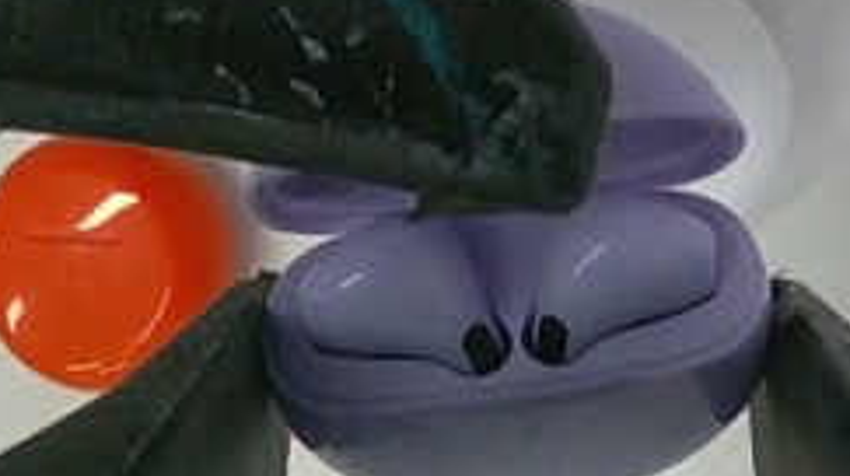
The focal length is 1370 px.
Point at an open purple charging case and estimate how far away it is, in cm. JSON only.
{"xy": [526, 439], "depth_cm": 12.9}
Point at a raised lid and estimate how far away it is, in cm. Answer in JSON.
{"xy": [655, 110], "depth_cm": 12.5}
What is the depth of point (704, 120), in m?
0.126
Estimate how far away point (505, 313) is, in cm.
12.4
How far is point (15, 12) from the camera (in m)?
0.092
